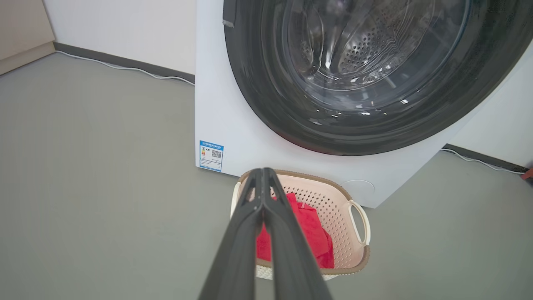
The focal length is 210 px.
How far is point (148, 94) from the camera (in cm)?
96.2
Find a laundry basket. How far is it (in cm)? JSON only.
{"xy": [317, 192], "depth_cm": 59.4}
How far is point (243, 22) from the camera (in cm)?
37.6
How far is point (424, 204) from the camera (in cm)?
84.0
